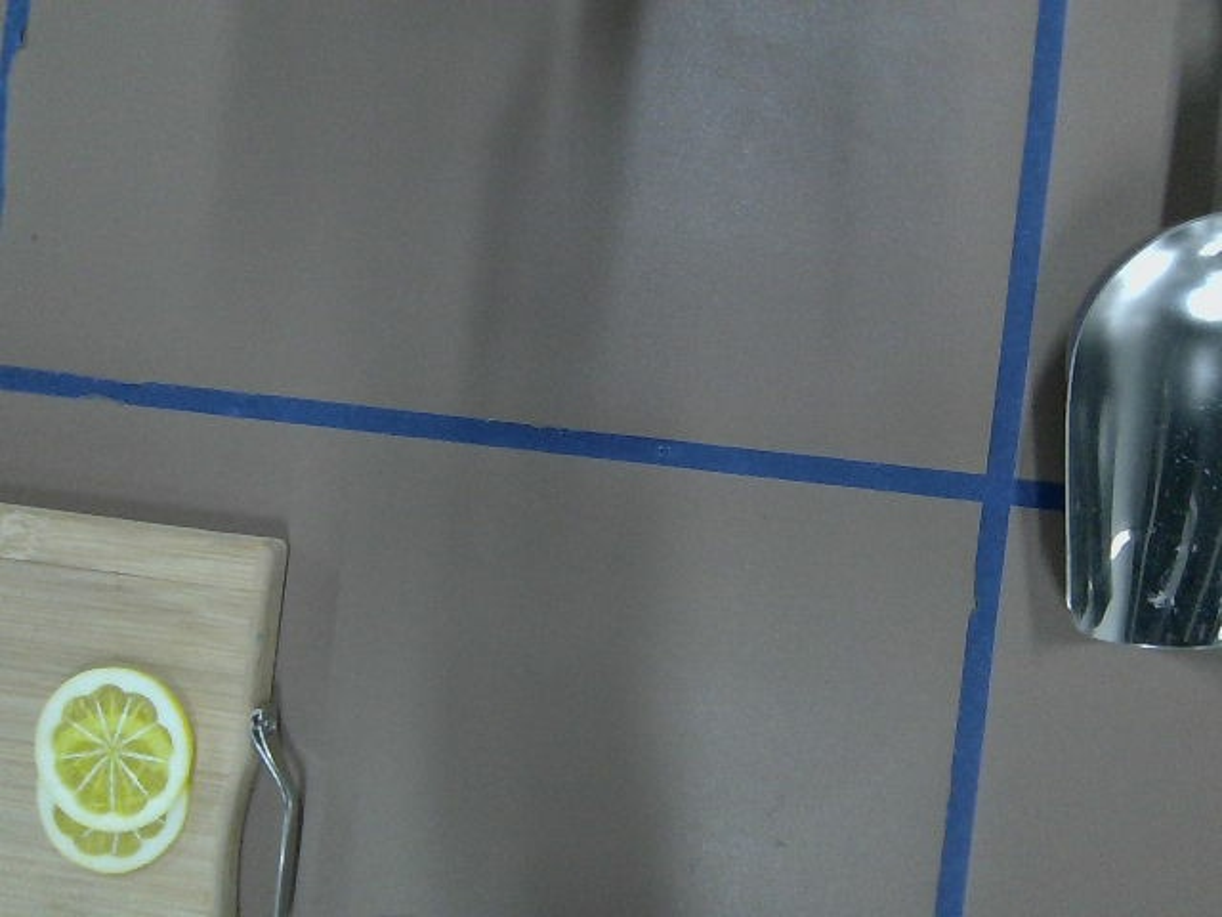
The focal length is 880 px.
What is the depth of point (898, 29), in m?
0.320
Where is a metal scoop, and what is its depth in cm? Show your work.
Location: (1144, 440)
Opposite edges: (1142, 245), (1142, 644)
Apparent size = 644 - 245 = 399 px
True size ≈ 13.2 cm
Distance = focal length × true size / apparent size = 880 × 13.2 / 399 = 29.1 cm
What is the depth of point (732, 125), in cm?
32.4
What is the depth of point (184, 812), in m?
0.316
